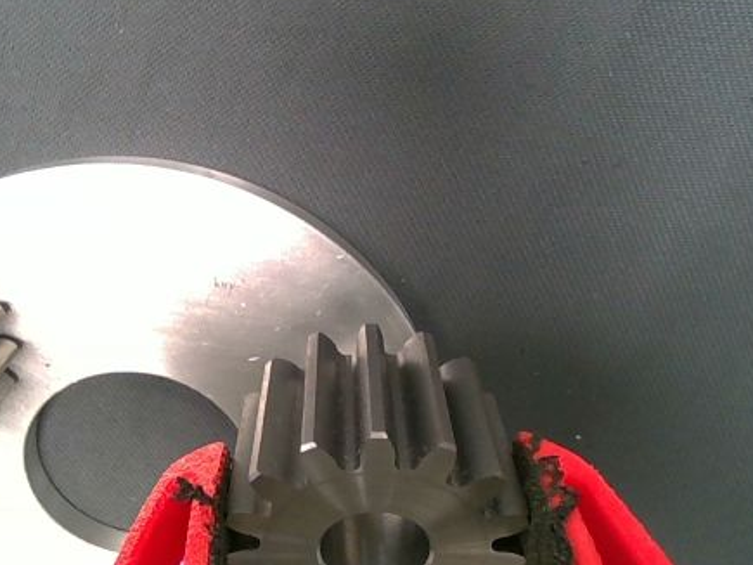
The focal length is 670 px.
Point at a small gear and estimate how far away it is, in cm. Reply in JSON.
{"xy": [376, 489], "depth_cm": 8.2}
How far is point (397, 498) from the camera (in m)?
0.08
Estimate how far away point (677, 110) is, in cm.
12.9
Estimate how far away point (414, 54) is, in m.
0.12
